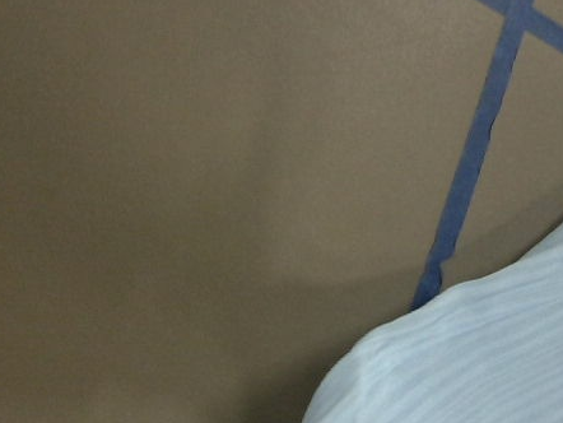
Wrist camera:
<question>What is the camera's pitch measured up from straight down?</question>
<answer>18 degrees</answer>
